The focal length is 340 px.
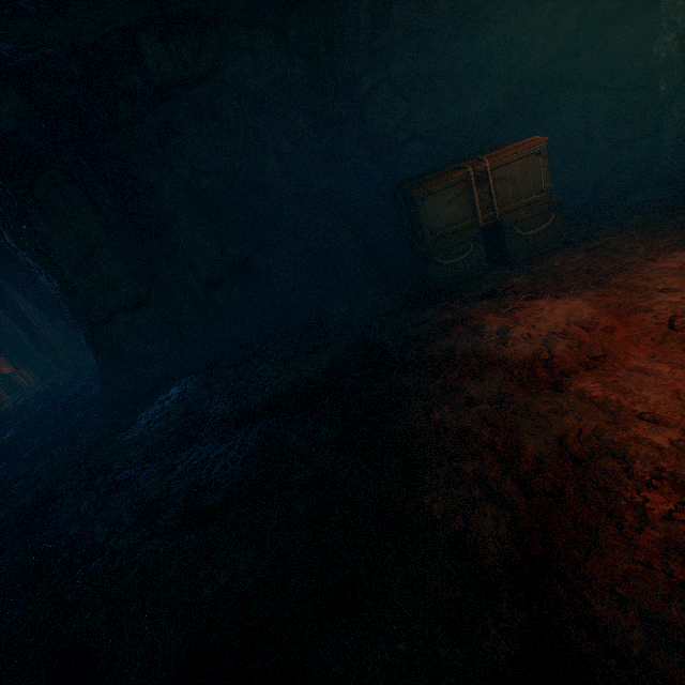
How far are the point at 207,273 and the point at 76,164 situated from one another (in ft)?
8.66

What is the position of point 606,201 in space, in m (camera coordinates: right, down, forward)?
(5.05, -2.69, 6.55)

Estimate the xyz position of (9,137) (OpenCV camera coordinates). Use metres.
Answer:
(-4.88, -3.00, 5.01)

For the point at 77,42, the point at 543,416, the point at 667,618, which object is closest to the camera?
the point at 667,618

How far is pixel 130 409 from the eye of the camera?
6.52 metres

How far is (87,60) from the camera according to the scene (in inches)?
195

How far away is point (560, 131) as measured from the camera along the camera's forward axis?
7.73 meters

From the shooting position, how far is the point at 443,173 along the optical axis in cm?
565

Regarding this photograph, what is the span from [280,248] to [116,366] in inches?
169

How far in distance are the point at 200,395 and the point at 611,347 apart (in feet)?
18.7

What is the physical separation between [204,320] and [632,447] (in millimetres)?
6925

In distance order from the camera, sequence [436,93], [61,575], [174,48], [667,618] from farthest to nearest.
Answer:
[436,93] > [174,48] > [61,575] > [667,618]

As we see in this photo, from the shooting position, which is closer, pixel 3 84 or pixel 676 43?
pixel 3 84

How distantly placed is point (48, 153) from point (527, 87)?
906 centimetres

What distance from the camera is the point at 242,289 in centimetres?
799

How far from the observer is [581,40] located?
671cm

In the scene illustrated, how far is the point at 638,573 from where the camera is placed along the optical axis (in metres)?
1.76

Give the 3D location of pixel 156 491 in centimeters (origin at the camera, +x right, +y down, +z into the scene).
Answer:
(-216, 173, 398)

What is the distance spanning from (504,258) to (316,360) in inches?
144

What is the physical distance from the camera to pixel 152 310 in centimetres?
641

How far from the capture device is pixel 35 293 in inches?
316

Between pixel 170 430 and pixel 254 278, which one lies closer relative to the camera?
pixel 170 430

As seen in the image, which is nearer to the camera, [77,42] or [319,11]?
[77,42]
